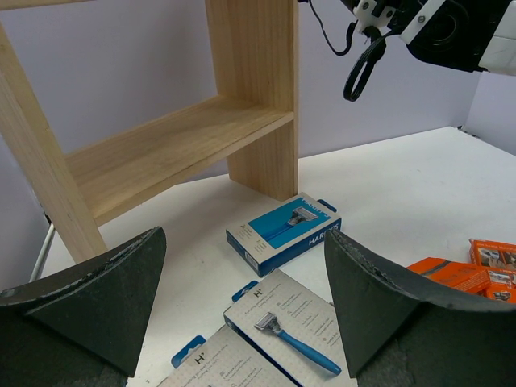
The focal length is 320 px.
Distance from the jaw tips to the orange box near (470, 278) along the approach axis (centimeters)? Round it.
10 cm.

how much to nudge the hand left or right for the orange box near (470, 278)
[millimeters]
290 mm to the right.

